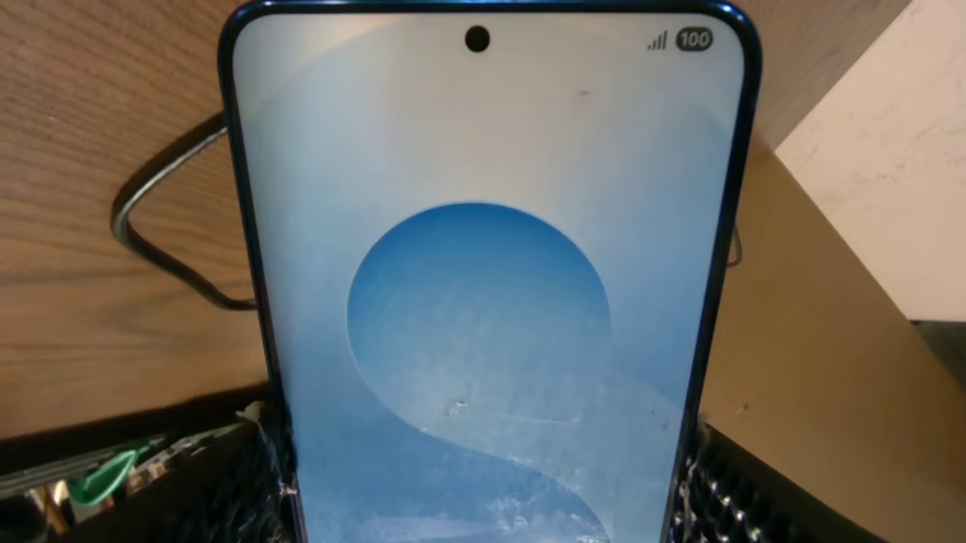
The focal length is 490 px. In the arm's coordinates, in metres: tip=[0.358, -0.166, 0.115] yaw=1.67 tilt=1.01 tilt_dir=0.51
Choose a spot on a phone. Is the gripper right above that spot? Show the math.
Phone: pixel (491, 145)
Where the gripper would land: (482, 445)
Error right in the image ≈ 0.026 m
Error up in the image ≈ 0.035 m
Image right, in the arm's axes = (cos(yaw), sin(yaw)) = (cos(1.67), sin(1.67)) = (-0.099, 0.995)
Image up, in the arm's axes = (-sin(yaw), cos(yaw)) = (-0.995, -0.099)
Move = error right × image right + error up × image up = 0.026 × (-0.099, 0.995) + 0.035 × (-0.995, -0.099) = (-0.037, 0.022) m
Goal = tip + move = (0.358, -0.166) + (-0.037, 0.022) = (0.321, -0.144) m
Distance to move = √((-0.037)² + 0.022²) = 0.043 m
Lined up (within 0.02 m)? 0.043 ≥ 0.02, so no
